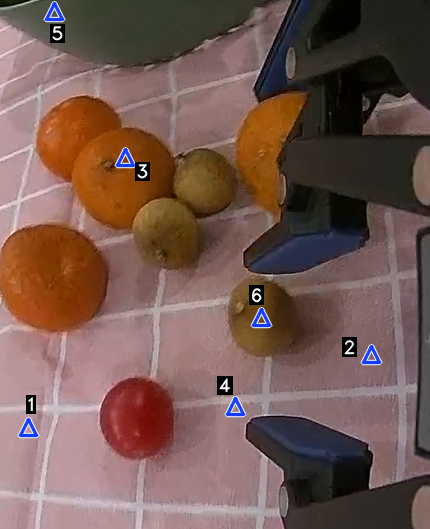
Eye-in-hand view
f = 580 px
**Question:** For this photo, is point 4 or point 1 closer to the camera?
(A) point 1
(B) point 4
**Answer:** B

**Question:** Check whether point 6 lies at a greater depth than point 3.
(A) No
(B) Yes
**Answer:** A

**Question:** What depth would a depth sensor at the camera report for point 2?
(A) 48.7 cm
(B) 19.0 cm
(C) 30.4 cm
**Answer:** B

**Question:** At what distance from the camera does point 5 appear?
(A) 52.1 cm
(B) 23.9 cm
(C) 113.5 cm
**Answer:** B

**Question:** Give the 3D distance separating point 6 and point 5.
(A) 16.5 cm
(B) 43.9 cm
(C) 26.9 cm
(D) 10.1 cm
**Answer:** A

